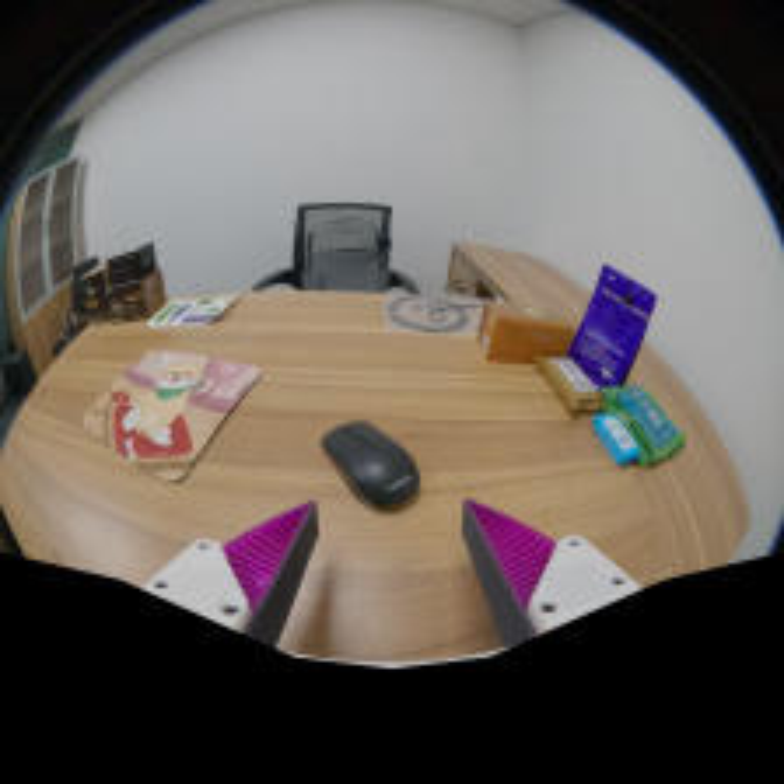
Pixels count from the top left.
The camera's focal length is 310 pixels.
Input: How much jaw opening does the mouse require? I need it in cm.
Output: That'd be about 5.4 centimeters.
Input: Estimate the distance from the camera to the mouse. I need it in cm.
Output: About 25.8 centimeters from the camera.
